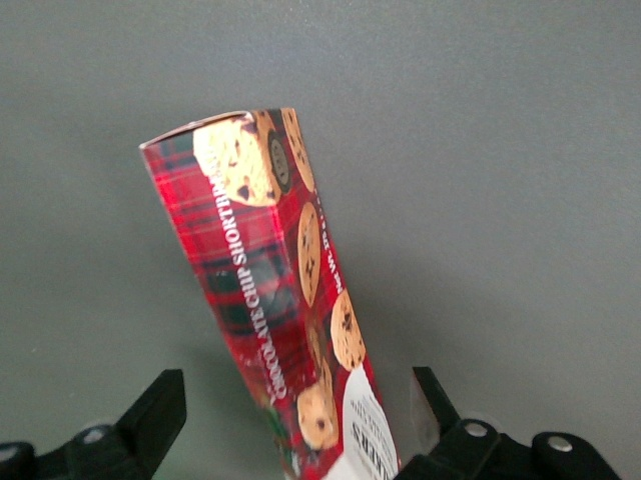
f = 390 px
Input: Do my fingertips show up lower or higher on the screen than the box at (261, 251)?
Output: Lower
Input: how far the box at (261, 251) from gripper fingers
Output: Approx. 6.1 cm
